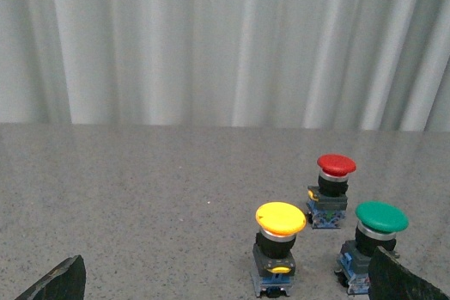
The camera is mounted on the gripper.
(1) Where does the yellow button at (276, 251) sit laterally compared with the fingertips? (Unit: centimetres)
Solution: 6.0 cm to the right.
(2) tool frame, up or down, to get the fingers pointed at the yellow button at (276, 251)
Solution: Down.
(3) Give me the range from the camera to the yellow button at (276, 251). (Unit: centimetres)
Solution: Around 27.2 cm.
